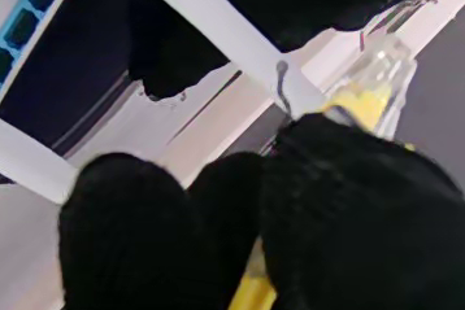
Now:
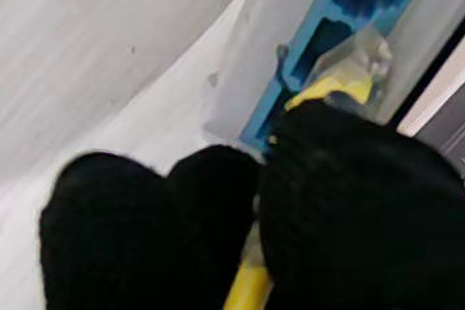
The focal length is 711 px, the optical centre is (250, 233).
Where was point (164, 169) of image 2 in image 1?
out of view
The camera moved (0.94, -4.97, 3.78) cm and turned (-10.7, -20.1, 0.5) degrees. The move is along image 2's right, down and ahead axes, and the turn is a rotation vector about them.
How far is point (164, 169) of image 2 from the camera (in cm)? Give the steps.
Match in image 1: out of view, so can't triangulate
Estimated depth ≈ 25.8 cm
